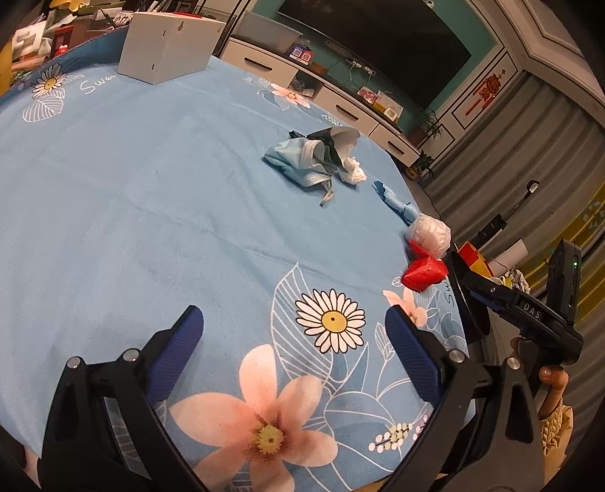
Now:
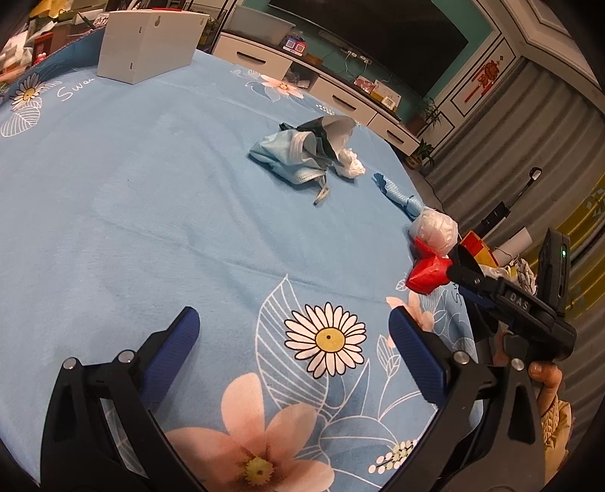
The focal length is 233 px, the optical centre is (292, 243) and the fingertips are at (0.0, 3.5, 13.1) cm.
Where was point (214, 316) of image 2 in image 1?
[234, 292]
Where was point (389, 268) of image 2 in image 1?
[385, 265]
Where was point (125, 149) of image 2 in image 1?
[151, 144]
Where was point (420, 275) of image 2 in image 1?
[414, 273]
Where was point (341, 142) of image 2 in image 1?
[346, 150]
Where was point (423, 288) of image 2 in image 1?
[417, 286]
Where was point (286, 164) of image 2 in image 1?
[297, 168]
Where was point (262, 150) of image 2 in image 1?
[276, 154]
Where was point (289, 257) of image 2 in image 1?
[297, 248]
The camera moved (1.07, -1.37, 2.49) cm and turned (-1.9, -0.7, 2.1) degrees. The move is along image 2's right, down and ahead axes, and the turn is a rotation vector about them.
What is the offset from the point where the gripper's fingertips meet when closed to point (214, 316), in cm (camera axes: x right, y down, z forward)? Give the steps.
Same point in image 1: (234, 292)
Lens distortion: too large to triangulate
Depth ≈ 12.7 cm
Right of the camera ≈ -4.6 cm
Down from the camera ≈ 4.3 cm
Offset = (right, down, depth) − fingertips = (-4.6, 4.3, 12.7) − (0.0, 3.5, 13.1) = (-4.6, 0.8, -0.4) cm
Between the fingers? maybe
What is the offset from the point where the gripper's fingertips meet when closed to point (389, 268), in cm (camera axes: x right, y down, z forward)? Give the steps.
Same point in image 1: (385, 265)
Lens distortion: small
Corrected for the turn = (385, 265) rotated by (1.9, 0.7, -2.1) degrees = (389, 254)
Shift in y = 254 − 268 = -14 px
Pixels from centre = 254 − 243 = 11 px
Depth = (focal length × move down − pixels from centre × move ahead) ÷ shift = (233 × (-1.37) − 11 × 2.49) ÷ (-14) = (-319.21 − 27.39) ÷ (-14) = -346.6 ÷ (-14) = 24.8 cm
Right of the camera ≈ 10.9 cm
Down from the camera ≈ 2.8 cm
Offset = (right, down, depth) − fingertips = (10.9, 2.8, 24.8) − (0.0, 3.5, 13.1) = (10.9, -0.7, 11.7) cm
Between the fingers? no
